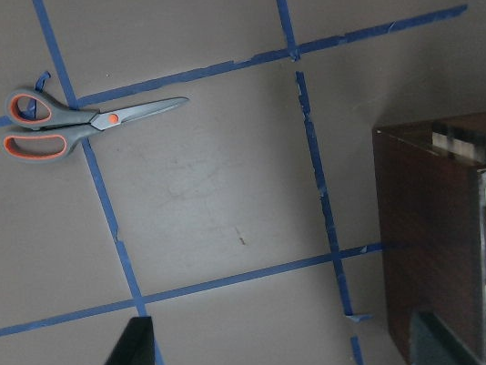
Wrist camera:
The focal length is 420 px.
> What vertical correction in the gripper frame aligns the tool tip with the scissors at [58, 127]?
Go 7.6 centimeters up.
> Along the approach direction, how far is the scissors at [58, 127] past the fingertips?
Around 30.1 centimeters forward.
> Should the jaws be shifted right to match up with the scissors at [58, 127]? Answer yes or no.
No
